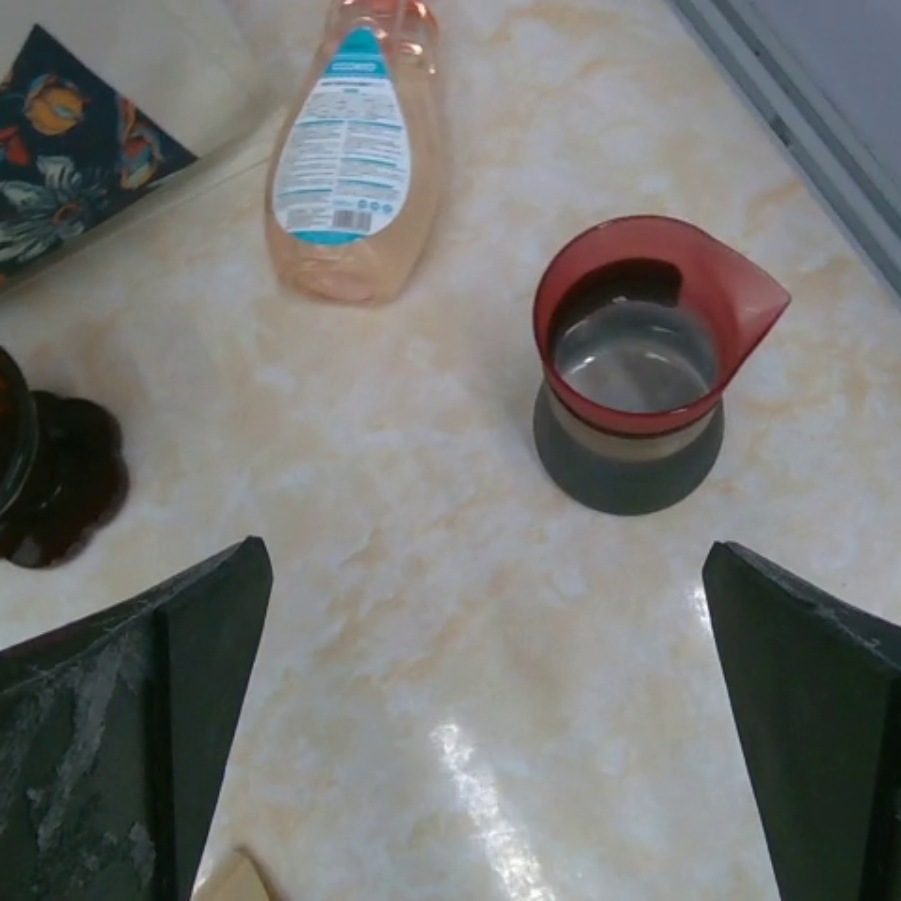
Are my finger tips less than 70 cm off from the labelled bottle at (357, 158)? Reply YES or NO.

YES

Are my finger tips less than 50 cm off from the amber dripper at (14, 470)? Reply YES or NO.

YES

